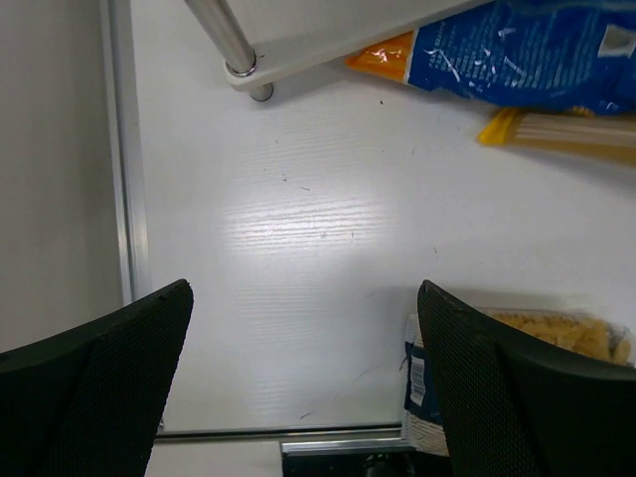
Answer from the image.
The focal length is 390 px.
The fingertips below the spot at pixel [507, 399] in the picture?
No
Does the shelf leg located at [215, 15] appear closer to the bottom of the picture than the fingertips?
No
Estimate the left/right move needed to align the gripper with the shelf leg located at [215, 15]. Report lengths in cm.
Left 6.6 cm
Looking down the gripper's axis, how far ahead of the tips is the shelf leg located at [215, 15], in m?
0.205 m
